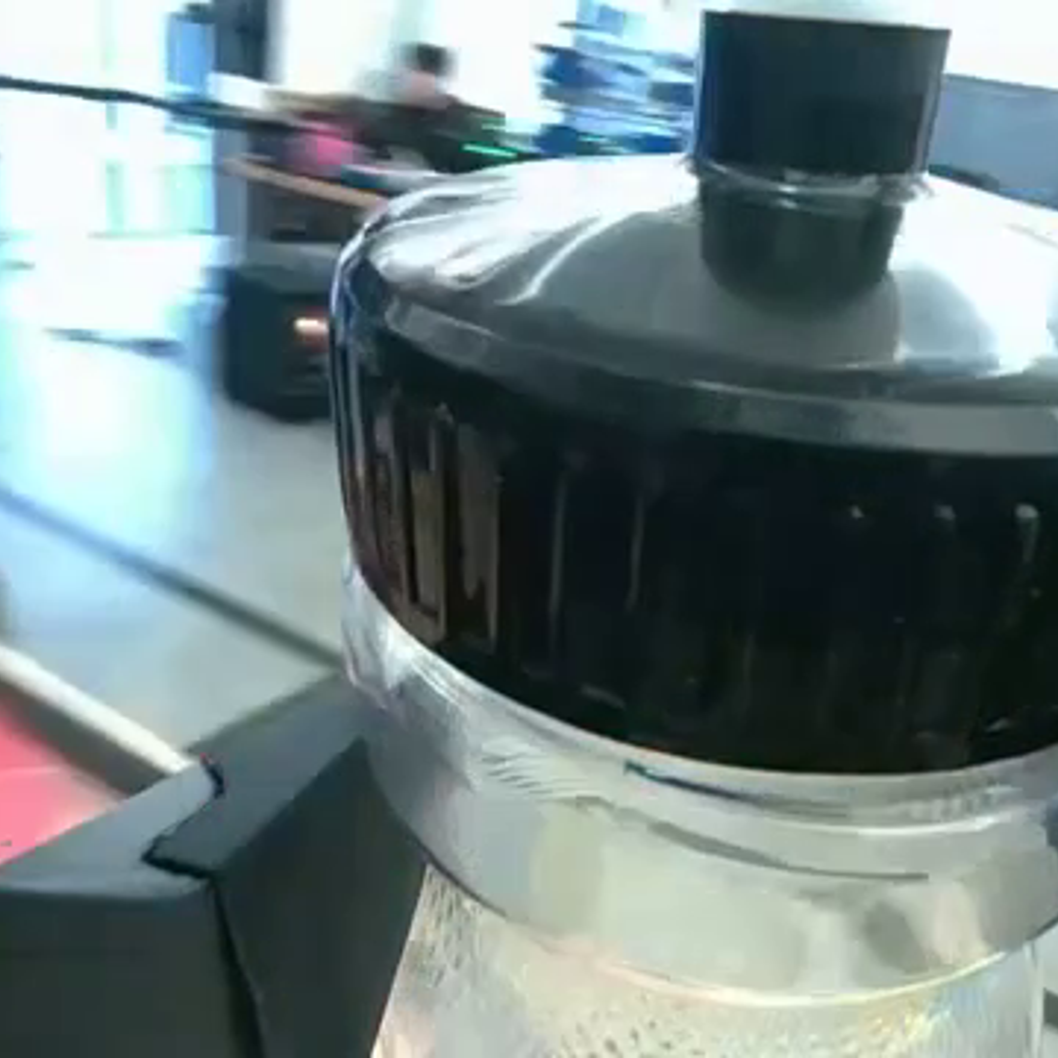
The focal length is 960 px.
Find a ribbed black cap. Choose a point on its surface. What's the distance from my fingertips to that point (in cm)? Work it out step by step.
Where the fingertips would meet: pixel (757, 683), depth ≈ 10.9 cm
Ribbed black cap: pixel (803, 530), depth ≈ 5.6 cm
Ahead = object depth − fingertip depth = 5.6 − 10.9 = -5.3 cm
Right of the fingertips ≈ -0.2 cm
Down from the fingertips ≈ -1.8 cm
Total distance = √(ahead² + right² + down²) = √((-5.3)² + (-0.2)² + (-1.8)²) = 5.6 cm
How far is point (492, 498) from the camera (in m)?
0.060
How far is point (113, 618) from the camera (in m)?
2.193
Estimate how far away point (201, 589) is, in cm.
237.5
